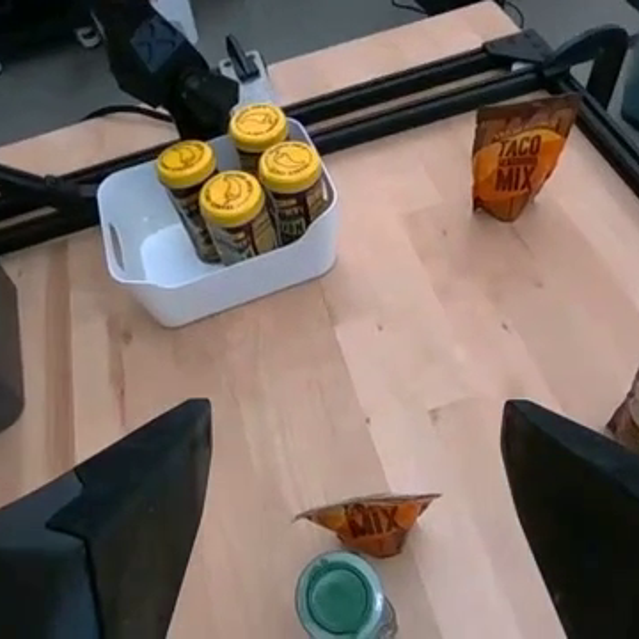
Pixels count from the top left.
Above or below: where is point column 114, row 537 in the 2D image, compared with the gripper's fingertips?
below
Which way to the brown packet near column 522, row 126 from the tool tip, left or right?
right
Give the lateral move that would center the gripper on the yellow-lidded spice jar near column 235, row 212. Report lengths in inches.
2.4 inches left
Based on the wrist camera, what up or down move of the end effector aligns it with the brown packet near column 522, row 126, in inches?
1.6 inches up
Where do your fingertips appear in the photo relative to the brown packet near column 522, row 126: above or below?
below
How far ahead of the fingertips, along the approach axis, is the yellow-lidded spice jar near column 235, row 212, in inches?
13.4 inches
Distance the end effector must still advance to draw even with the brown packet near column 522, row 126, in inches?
14.9 inches
